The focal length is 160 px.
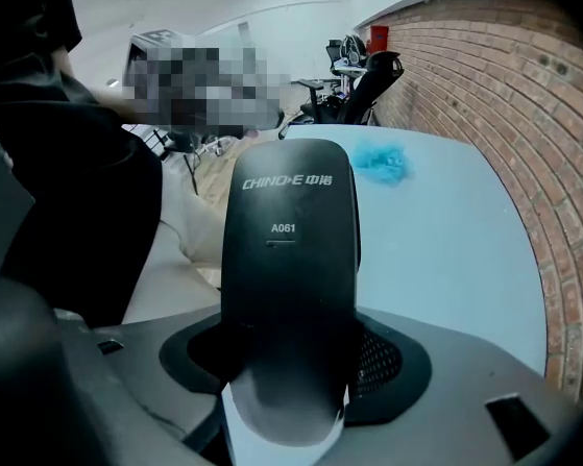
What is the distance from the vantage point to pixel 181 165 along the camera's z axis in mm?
2083

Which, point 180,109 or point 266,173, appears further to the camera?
point 180,109

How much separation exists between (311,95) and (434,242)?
54.00 inches

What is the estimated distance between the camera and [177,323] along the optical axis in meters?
0.073

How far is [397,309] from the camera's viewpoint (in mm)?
216

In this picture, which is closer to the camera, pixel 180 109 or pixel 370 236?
pixel 180 109

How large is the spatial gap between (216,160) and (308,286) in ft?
7.648

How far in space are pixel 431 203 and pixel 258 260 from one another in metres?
0.405

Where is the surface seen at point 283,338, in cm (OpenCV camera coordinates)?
(-0.5, 5.8, 7.8)

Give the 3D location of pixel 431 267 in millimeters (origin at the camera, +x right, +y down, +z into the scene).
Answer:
(257, 67, 231)

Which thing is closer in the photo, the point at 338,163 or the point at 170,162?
the point at 338,163

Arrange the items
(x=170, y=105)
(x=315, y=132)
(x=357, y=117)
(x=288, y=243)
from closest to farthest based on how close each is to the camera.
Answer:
(x=288, y=243)
(x=170, y=105)
(x=315, y=132)
(x=357, y=117)

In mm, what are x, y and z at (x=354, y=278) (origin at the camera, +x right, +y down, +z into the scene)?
(34, 25, 81)

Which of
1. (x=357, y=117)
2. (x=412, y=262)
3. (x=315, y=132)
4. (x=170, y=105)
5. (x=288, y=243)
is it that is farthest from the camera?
(x=357, y=117)

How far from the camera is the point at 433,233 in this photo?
25.8 centimetres

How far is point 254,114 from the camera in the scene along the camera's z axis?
140 mm

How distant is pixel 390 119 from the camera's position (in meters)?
1.253

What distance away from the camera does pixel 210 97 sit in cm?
12.0

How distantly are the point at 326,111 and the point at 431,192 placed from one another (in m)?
1.297

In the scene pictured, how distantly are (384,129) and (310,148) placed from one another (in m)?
0.559

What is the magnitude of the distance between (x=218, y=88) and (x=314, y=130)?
0.458m

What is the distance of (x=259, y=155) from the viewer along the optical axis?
0.097 meters

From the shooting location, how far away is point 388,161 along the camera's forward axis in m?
0.323
